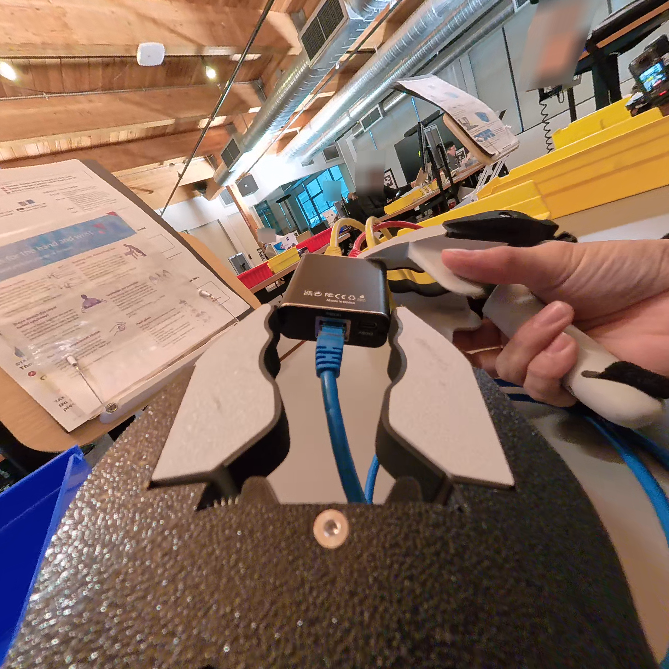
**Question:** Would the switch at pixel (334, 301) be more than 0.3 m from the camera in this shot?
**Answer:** no

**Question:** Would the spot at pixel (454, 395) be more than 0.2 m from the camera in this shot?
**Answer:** no

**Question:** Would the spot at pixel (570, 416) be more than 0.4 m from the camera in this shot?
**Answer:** no

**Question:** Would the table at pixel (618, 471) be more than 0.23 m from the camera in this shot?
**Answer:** no

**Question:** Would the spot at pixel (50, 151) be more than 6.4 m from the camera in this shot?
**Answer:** no

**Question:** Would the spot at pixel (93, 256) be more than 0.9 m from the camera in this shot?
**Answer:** no

